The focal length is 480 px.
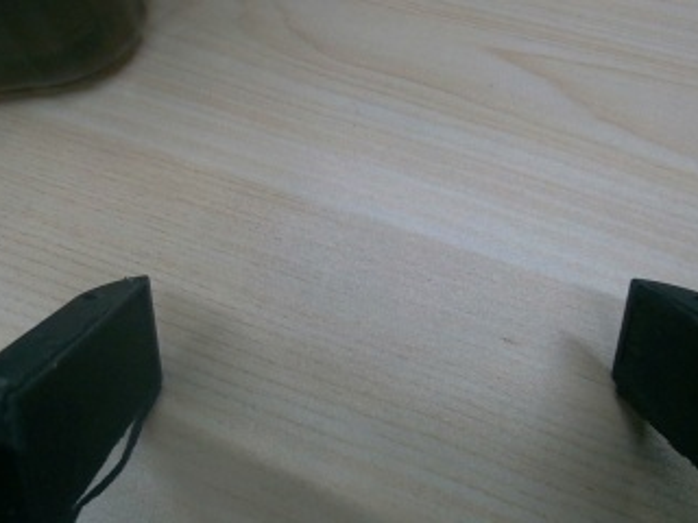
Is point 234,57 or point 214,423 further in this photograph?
point 234,57

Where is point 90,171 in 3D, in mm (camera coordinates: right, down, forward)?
(-67, -23, 121)

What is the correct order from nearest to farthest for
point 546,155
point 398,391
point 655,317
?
1. point 655,317
2. point 398,391
3. point 546,155

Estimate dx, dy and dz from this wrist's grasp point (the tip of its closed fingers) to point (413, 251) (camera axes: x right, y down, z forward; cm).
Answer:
(0.7, -0.9, -0.1)

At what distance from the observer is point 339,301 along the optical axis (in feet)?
0.35

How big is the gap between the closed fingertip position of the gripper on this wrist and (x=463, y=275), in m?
0.02

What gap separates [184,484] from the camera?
0.290 feet

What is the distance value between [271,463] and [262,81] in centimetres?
10.2

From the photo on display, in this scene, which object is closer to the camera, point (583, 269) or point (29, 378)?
point (29, 378)

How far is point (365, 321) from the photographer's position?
4.07 inches

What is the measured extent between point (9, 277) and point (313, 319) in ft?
0.23

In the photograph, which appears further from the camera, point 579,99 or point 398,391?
point 579,99

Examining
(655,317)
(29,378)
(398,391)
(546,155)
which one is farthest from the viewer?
(546,155)

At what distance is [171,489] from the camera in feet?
0.29

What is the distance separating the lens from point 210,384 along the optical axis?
0.318 ft

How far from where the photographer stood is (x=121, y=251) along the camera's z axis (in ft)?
0.36

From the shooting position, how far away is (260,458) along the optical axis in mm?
91

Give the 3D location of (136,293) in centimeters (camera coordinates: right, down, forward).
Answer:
(-3.3, 0.5, 7.4)

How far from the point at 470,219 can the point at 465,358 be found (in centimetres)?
3.5

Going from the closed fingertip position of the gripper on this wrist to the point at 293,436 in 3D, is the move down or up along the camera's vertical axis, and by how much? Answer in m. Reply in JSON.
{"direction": "down", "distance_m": 0.028}

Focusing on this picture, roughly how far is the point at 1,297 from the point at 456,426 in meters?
0.10

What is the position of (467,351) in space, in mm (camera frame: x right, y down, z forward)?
(25, 19, 101)

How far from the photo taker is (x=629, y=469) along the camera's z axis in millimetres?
91

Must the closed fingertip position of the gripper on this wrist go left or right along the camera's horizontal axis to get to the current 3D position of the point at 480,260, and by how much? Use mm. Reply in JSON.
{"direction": "right", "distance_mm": 23}

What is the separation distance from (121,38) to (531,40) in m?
0.12

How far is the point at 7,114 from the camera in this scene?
0.13 metres

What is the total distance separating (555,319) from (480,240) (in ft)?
0.08
